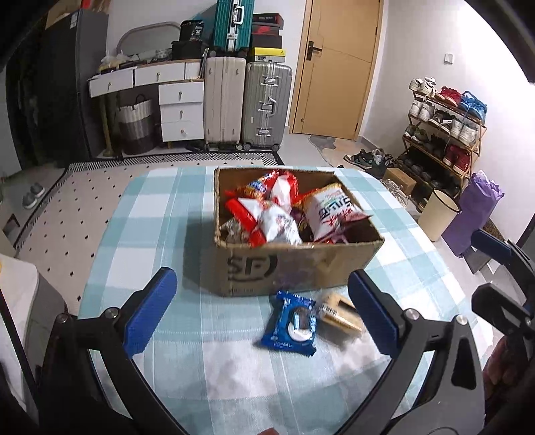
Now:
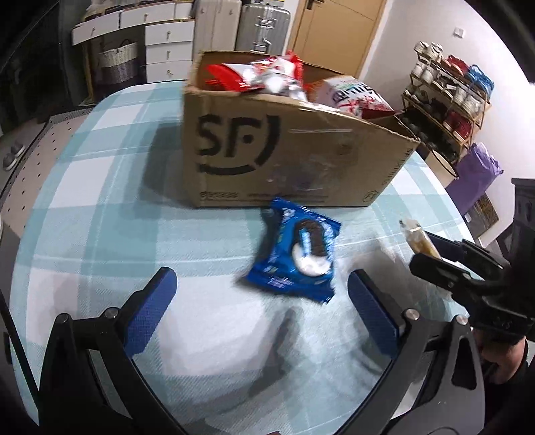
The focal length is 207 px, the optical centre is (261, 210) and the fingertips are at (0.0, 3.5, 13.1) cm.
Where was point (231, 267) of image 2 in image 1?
[250, 335]
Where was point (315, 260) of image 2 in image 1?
[302, 332]
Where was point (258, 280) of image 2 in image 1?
[267, 343]
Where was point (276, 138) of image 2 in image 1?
[275, 264]
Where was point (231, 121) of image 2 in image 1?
[246, 259]
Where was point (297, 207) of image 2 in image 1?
[293, 296]
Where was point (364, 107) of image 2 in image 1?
[342, 220]
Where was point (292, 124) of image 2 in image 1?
[284, 256]
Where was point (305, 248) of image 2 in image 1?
[296, 325]
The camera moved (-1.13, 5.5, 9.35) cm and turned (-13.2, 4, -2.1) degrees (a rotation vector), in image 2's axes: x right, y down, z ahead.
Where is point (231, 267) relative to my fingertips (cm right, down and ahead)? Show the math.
Same point in image 1: (250, 335)
Lens distortion: too large to triangulate
Estimated depth ≈ 15.8 cm
Right of the camera = (x - centre x) * depth / focal length = (231 - 261) * 15.8 / 207 = -2.3 cm
Down from the camera = (y - centre y) * depth / focal length = (267 - 210) * 15.8 / 207 = 4.4 cm
Offset = (right, down, depth) - fingertips = (-2.3, 4.4, 15.8) - (0.0, 3.5, 13.1) = (-2.3, 0.9, 2.7) cm
Between the fingers? no
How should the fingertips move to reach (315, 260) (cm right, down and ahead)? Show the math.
Same point in image 1: (302, 332)
Lens distortion: too large to triangulate
Estimated depth ≈ 14.1 cm
Right of the camera ≈ 3.8 cm
Down from the camera ≈ 3.6 cm
Offset = (right, down, depth) - fingertips = (3.8, 3.6, 14.1) - (0.0, 3.5, 13.1) = (3.8, 0.1, 1.0) cm
Between the fingers? maybe
